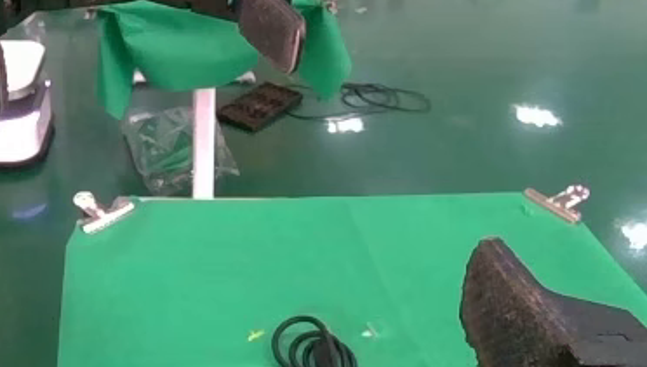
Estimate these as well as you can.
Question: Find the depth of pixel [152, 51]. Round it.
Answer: 1.8m

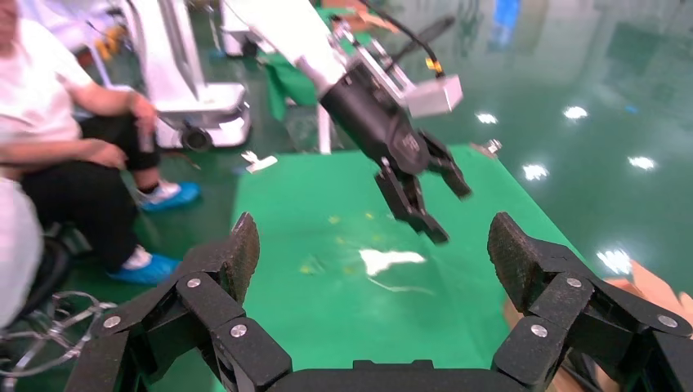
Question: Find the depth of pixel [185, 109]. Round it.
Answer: 2.1m

